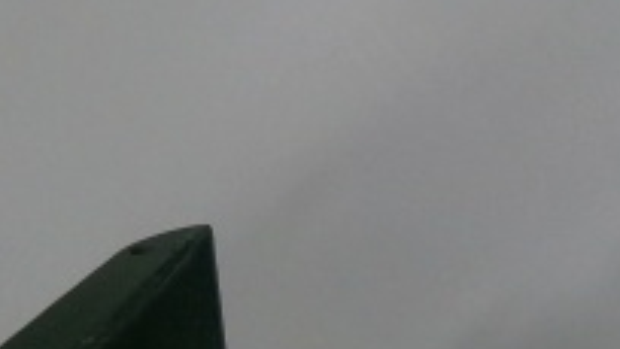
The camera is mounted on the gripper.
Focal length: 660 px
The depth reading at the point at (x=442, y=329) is 0.143 m.
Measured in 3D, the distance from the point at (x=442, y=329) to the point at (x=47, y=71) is 0.162 m.
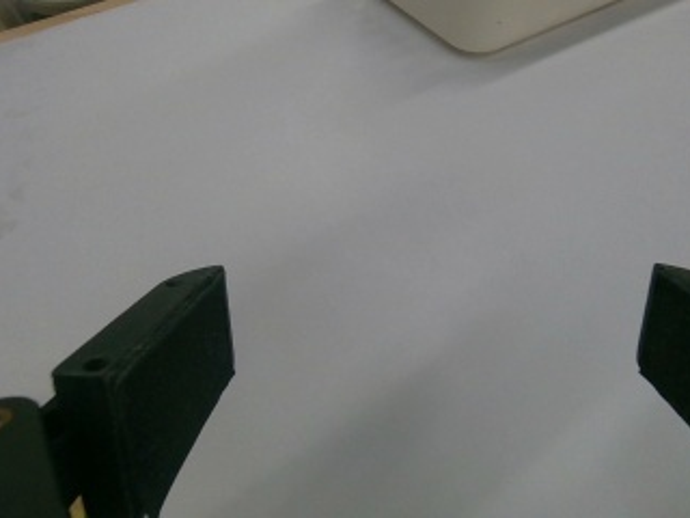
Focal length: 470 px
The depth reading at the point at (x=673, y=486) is 0.128 m.
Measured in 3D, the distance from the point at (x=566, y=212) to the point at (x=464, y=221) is 0.043 m.
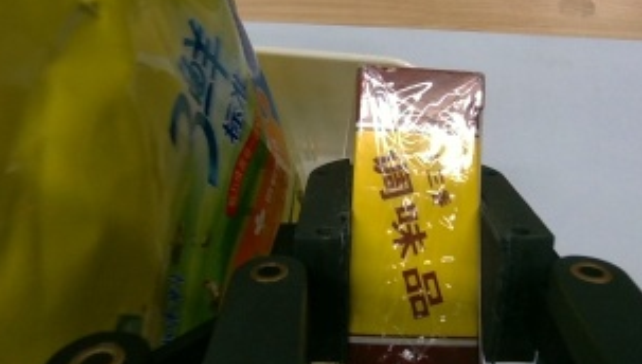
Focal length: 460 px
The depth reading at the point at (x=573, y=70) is 0.267 m.
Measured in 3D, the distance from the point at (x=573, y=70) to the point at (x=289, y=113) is 0.176 m.
